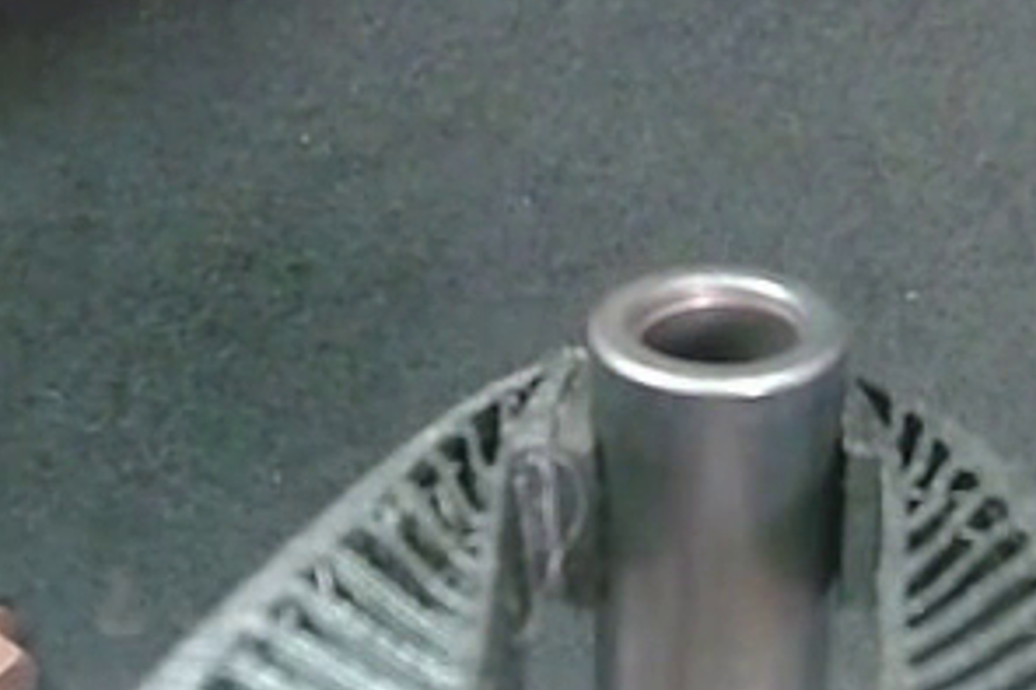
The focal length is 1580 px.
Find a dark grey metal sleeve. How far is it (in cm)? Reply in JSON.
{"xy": [722, 376], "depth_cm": 11.8}
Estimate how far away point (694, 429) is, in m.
0.118
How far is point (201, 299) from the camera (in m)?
0.249
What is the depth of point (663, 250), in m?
0.240
